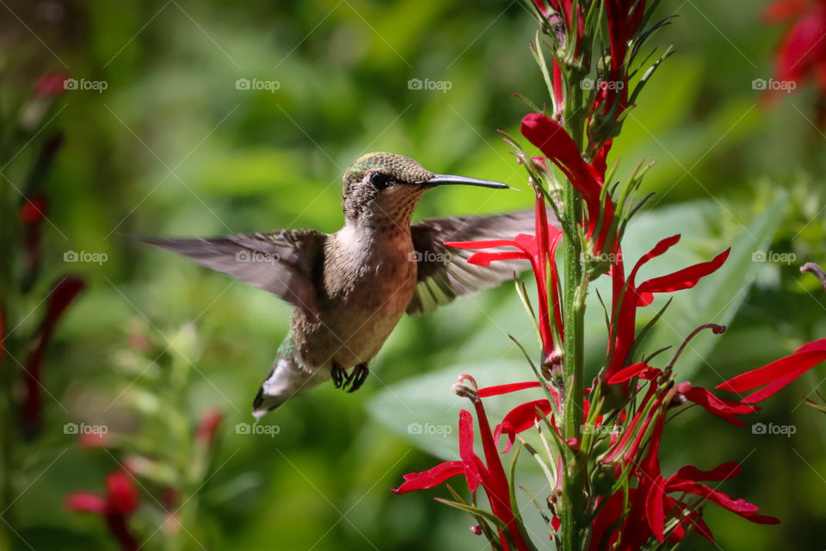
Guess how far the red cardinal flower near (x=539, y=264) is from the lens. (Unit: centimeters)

~24.8 cm.

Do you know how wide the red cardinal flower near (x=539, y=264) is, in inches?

~0.9 in.

